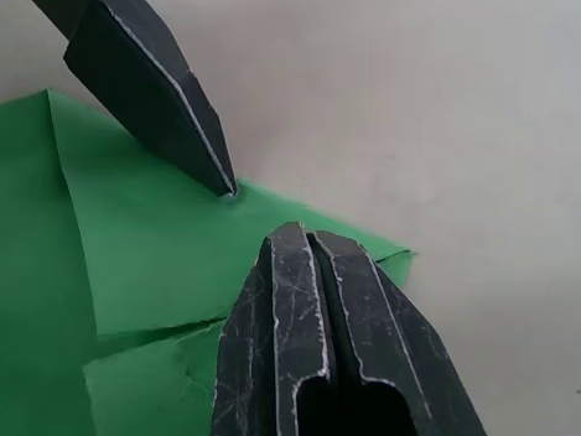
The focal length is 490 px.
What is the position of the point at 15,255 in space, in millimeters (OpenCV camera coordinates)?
(-65, 9, 112)

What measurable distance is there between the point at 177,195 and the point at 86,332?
0.040 m

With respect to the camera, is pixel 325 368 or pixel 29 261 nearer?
pixel 325 368

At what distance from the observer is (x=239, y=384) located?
0.197ft

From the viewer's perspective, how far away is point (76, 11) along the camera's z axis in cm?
11.0

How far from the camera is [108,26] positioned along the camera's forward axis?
0.347 ft

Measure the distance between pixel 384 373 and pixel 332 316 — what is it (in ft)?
0.036

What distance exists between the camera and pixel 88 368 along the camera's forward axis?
0.329ft

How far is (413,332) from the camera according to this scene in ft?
0.219

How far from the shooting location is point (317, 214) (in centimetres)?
13.0

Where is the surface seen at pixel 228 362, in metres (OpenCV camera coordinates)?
(-0.008, 0.018, 0.063)

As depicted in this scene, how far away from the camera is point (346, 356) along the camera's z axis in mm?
63

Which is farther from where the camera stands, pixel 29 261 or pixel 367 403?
pixel 29 261

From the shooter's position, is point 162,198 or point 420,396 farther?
point 162,198

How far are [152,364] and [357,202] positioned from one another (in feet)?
0.222

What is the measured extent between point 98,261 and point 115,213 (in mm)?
15

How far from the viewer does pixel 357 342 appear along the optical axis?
64 mm

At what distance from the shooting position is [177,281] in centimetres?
11.3

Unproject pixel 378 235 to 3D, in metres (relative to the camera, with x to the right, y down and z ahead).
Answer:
(0.023, 0.005, 0.130)

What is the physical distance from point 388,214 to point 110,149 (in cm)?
7.9

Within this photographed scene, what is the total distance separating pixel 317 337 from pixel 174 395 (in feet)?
0.149
